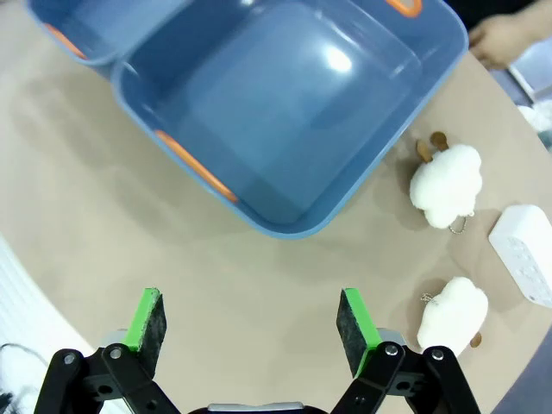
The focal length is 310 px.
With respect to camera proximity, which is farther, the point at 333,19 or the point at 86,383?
the point at 333,19

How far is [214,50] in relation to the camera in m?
0.297

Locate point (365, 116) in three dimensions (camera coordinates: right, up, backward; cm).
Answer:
(9.0, 9.9, -30.0)

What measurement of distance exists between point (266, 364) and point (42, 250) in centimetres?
27.9

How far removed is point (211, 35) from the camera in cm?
27.9

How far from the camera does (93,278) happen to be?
28.9 cm

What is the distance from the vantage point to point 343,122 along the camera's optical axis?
0.300 meters

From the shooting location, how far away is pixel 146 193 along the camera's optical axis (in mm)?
294

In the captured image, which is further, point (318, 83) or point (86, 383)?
point (318, 83)

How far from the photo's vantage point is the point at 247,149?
0.294 m

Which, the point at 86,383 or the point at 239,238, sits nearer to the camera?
the point at 86,383

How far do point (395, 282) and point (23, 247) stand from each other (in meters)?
0.423

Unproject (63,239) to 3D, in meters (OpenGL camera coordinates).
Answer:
(-0.234, -0.028, -0.288)

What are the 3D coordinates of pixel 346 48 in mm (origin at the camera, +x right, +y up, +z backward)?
(75, 178, -301)

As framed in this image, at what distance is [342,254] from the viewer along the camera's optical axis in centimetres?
29.9

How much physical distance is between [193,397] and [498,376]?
0.385 metres

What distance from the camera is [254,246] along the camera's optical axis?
0.296m

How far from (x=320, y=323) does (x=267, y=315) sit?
0.053m

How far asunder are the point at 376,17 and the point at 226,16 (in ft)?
0.547

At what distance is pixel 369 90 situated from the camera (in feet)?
0.986

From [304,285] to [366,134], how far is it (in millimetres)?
162
